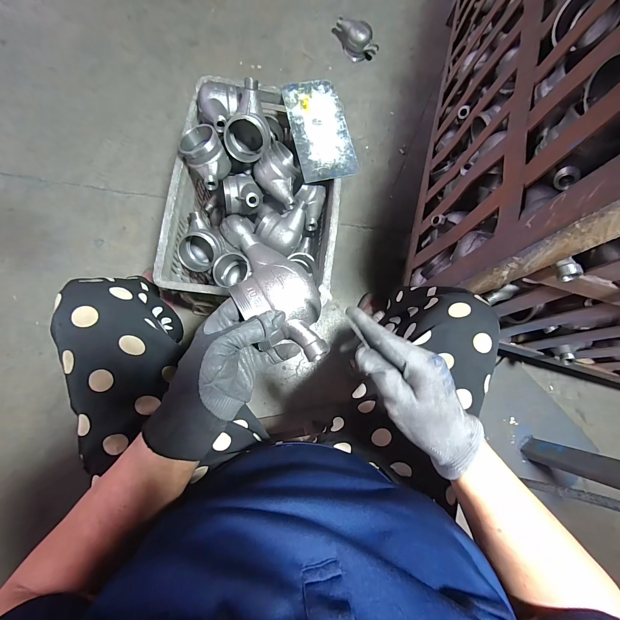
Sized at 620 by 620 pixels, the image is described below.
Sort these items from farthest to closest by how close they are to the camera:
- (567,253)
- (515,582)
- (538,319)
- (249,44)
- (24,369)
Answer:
1. (249,44)
2. (24,369)
3. (538,319)
4. (567,253)
5. (515,582)

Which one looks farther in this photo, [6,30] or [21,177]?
[6,30]

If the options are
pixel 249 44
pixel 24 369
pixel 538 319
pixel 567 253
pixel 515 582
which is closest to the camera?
pixel 515 582

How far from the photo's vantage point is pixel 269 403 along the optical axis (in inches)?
32.21

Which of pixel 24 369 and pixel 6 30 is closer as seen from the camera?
pixel 24 369

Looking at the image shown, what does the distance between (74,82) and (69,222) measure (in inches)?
21.30

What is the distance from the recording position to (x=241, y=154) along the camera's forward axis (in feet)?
2.155

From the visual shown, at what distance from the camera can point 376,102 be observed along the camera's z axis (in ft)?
3.751

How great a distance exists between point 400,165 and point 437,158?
0.750ft

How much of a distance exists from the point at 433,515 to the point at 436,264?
50.6cm

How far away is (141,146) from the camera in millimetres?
1045

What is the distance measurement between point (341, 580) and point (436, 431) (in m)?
0.126

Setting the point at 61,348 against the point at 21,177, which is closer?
the point at 61,348

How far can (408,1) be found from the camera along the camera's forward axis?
4.087 feet

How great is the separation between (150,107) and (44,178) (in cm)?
43.6

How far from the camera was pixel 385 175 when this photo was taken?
3.415ft

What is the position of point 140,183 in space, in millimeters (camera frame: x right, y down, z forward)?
(-557, -416, 991)

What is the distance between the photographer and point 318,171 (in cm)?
66.4

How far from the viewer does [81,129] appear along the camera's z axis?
1056 millimetres

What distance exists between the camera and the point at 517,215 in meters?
0.439

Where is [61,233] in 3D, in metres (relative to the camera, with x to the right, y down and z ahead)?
(-0.834, -0.258, 1.013)

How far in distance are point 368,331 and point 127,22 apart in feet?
5.321

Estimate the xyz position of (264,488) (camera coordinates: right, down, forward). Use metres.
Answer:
(-0.040, 0.154, 0.261)
